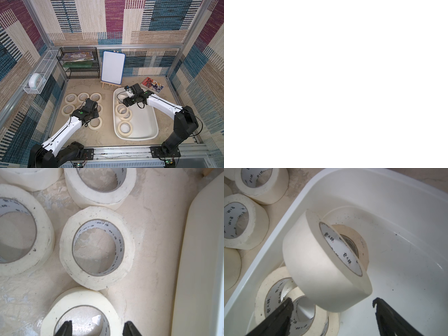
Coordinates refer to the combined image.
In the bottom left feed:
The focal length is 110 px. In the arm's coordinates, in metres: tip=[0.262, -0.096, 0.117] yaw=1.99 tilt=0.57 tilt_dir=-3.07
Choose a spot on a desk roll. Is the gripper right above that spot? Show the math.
Desk roll: pixel (82, 298)
Where the gripper would land: (89, 303)
Error right in the picture ≈ -0.010 m
Error up in the picture ≈ 0.008 m
Picture right, in the arm's axes = (cos(yaw), sin(yaw)) = (cos(1.99), sin(1.99)) = (-0.407, 0.913)
Picture up, in the arm's axes = (-sin(yaw), cos(yaw)) = (-0.913, -0.407)
Move = error right * picture right + error up * picture up = -0.010 * (-0.407, 0.913) + 0.008 * (-0.913, -0.407) = (-0.003, -0.012) m
New position = tip + move = (0.262, -0.096) + (-0.003, -0.012) = (0.259, -0.108) m
Length of the move = sqrt((-0.003)^2 + (-0.012)^2) = 0.012 m
Lined up (within 0.02 m)? 0.012 < 0.02, so yes
